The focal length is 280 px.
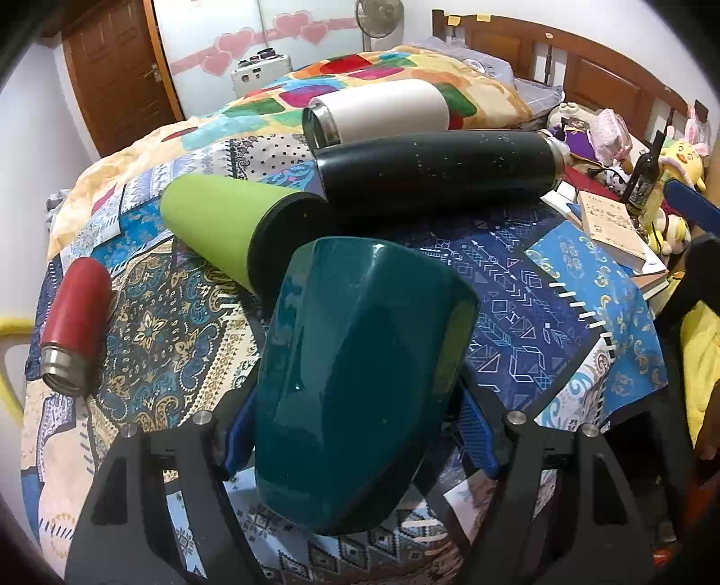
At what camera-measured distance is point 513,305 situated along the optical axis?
14.7 centimetres

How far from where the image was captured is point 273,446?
0.066 m

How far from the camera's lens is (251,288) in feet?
0.430

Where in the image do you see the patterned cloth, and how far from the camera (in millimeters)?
[517,288], 154 millimeters

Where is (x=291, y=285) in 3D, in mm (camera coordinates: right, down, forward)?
(-20, -1, 80)

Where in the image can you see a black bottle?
(440, 166)

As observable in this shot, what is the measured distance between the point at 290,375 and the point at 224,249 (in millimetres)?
97

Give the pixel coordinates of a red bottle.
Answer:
(76, 324)

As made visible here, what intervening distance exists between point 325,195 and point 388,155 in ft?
0.152

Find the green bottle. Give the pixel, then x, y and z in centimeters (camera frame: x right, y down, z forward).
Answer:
[216, 225], at (-8.2, -3.7, 13.9)

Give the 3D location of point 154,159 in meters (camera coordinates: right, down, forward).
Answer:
(-0.401, -0.253, 0.380)

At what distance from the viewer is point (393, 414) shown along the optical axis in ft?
0.209

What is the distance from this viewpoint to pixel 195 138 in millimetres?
415

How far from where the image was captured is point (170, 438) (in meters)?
0.060

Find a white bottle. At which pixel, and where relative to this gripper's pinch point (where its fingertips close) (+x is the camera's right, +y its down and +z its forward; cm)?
[378, 112], offset (1.6, -18.9, 7.5)

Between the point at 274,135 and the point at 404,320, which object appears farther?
the point at 274,135

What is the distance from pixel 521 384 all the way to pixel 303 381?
0.108 metres

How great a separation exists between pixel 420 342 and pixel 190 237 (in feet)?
0.559

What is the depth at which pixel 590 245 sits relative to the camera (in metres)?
0.171

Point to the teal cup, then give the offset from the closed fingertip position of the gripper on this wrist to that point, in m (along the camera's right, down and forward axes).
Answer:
(360, 383), offset (0.000, -0.013, -0.068)

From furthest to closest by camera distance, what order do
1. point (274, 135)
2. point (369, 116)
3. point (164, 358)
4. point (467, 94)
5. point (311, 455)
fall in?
point (467, 94) > point (274, 135) > point (369, 116) > point (164, 358) > point (311, 455)

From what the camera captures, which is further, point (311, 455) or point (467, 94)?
point (467, 94)

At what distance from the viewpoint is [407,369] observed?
6.6 cm
